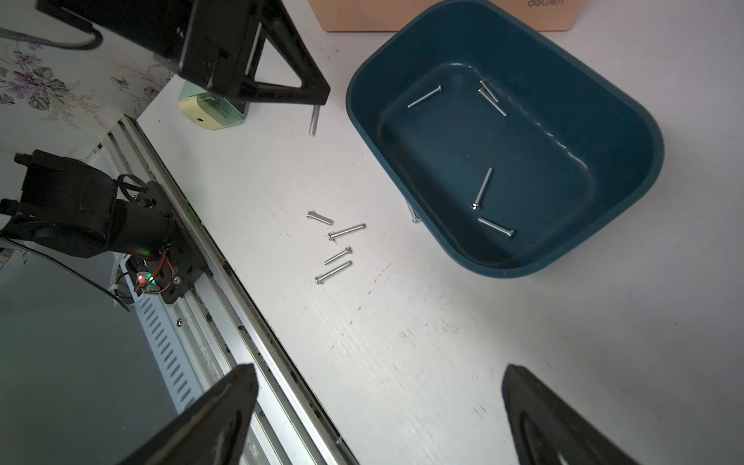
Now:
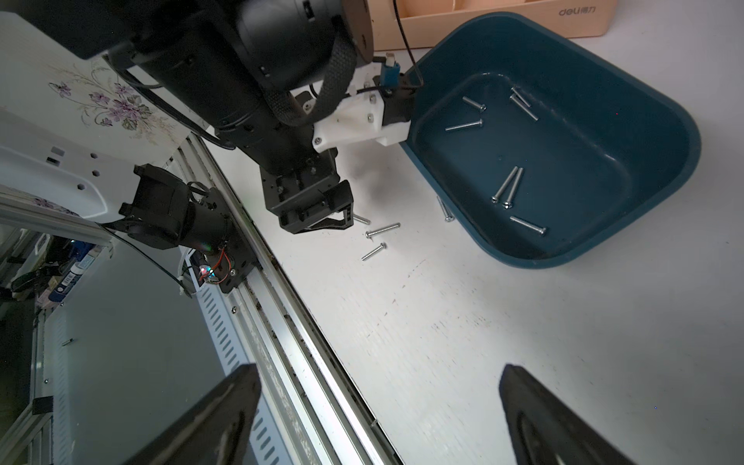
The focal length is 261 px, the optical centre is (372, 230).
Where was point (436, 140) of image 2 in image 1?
[403, 134]
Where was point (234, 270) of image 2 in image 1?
[178, 277]
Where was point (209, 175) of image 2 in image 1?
[147, 166]
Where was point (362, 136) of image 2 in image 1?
moved
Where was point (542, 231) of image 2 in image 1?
[509, 234]
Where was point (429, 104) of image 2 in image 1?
[396, 94]
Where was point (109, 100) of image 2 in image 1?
[7, 72]
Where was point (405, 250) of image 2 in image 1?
[371, 253]
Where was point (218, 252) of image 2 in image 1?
[158, 257]
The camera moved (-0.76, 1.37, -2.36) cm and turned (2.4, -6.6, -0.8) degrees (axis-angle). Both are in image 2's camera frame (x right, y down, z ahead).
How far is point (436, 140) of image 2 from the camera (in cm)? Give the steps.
Match in image 1: (403, 134)
Lens distortion: small
Corrected for the turn = (403, 134) rotated by (-2.4, 6.6, 0.8) degrees = (435, 145)
Parallax in y = 145 - 140 = 5 px, too small to triangulate
Depth by eye ≈ 33.0 cm
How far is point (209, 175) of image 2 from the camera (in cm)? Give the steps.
Match in image 1: (147, 166)
Lens distortion: small
Corrected for the turn = (147, 166) rotated by (-2.4, 6.6, 0.8) degrees = (197, 180)
Parallax in x = 197 - 209 = -12 px
Pixels from centre = 197 - 372 = -175 px
Depth = (focal length * move right - pixels from centre * move ahead) / parallax = (261 * (-0.76) - (-175) * (-2.36)) / (-12) = (-198.36 - 413) / (-12) = -611.36 / (-12) = 50.9 cm
